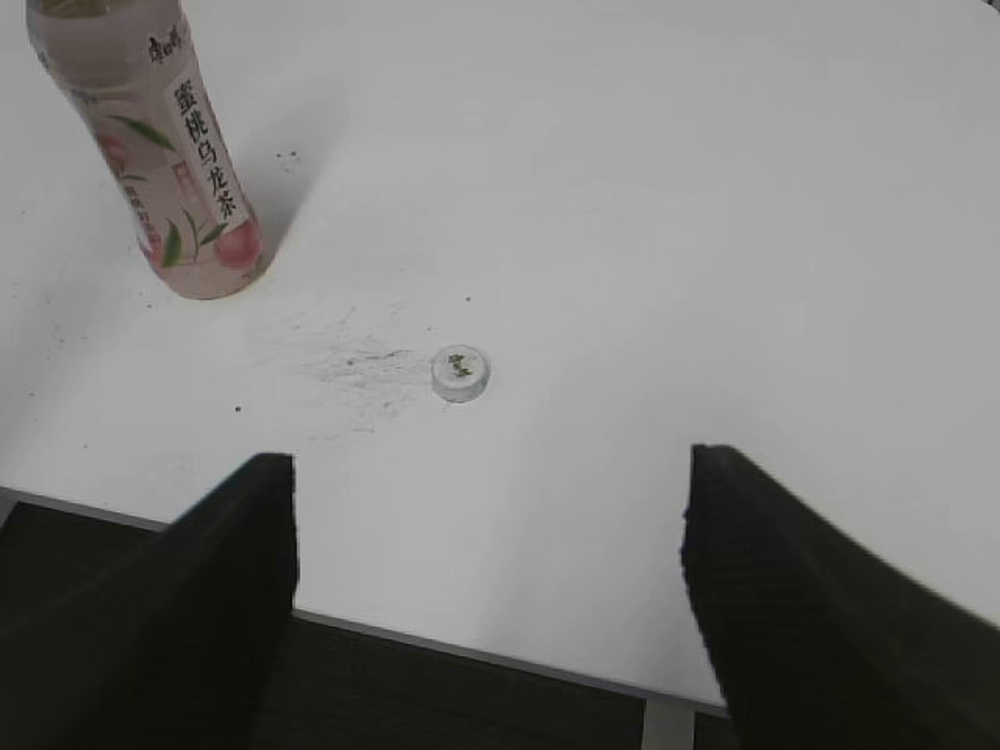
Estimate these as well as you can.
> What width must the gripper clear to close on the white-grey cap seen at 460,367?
1.2 inches
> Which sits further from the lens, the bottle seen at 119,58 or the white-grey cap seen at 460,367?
the white-grey cap
